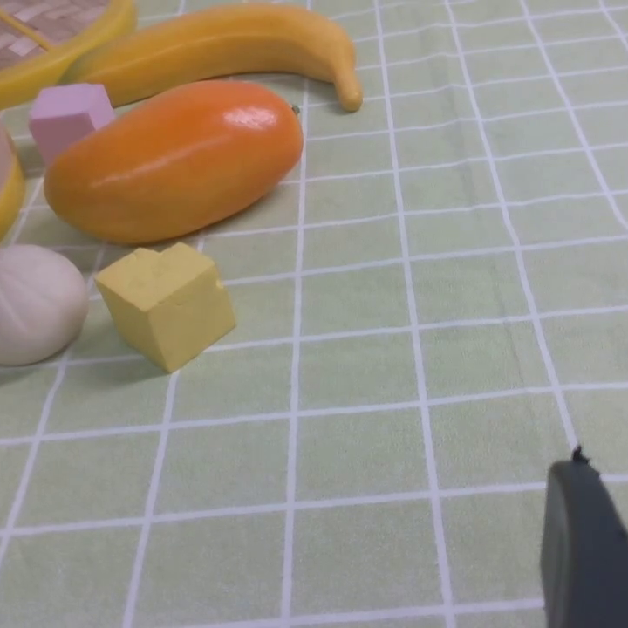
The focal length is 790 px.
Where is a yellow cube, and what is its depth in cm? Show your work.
Pixel: (161, 289)
Endpoints: (138, 249), (198, 353)
Apparent span = √((198 − 138)² + (353 − 249)²) = 120 px
Actual span ≈ 4.7 cm
Depth = focal length × actual span ÷ apparent span = 790 × 4.7 ÷ 120 = 30.9 cm
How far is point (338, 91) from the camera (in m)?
0.445
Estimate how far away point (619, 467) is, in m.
0.257
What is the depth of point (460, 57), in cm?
47.5
